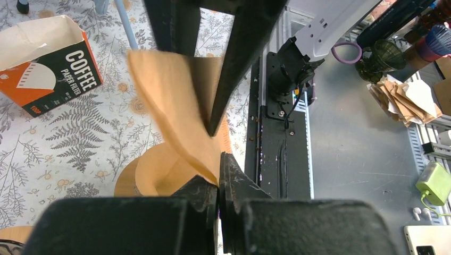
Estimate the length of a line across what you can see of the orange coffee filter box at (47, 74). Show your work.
True size ≈ 13.9 cm
Opposite edges: (24, 22), (61, 103)
Size in pixels = √((61 − 24)² + (103 − 22)²) = 89 px
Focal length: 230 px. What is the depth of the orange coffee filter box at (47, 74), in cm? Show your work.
Depth = focal length × true size / size in pixels = 230 × 13.9 / 89 = 35.9 cm
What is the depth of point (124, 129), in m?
0.446
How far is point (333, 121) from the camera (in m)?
0.601
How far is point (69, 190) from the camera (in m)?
0.383
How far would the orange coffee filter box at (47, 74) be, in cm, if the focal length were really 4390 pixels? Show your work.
Depth = focal length × true size / size in pixels = 4390 × 13.9 / 89 = 685.6 cm
